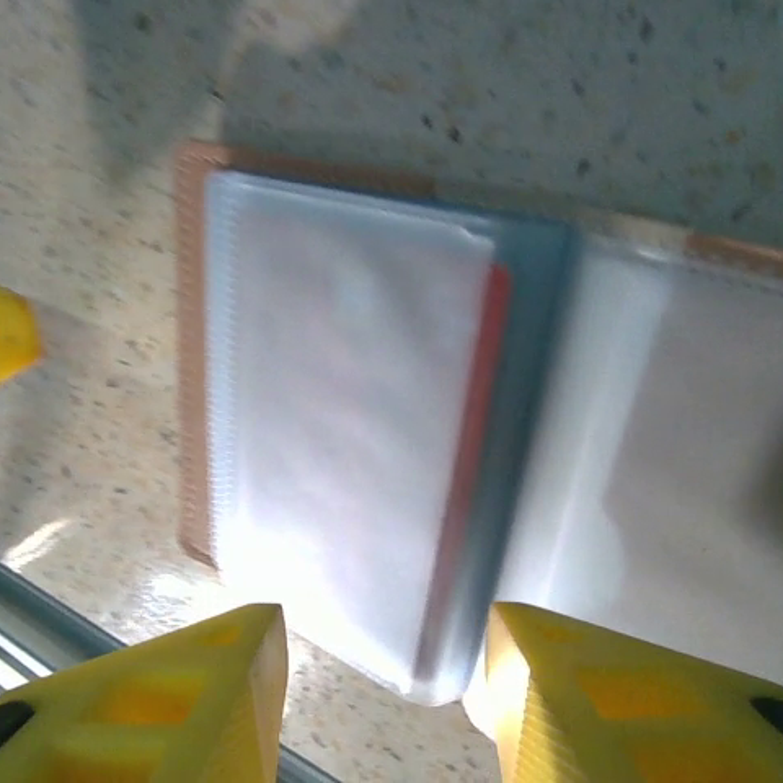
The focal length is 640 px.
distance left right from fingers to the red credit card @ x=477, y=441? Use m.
Right by 0.015 metres.
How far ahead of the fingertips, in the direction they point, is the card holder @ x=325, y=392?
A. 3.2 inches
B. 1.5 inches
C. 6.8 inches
B
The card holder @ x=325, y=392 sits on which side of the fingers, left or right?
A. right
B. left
B
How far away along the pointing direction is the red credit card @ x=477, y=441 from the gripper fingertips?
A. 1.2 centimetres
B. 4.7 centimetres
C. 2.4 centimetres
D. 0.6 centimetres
C
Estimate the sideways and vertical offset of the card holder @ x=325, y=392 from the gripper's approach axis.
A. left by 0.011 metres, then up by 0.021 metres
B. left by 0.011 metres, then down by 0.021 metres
A
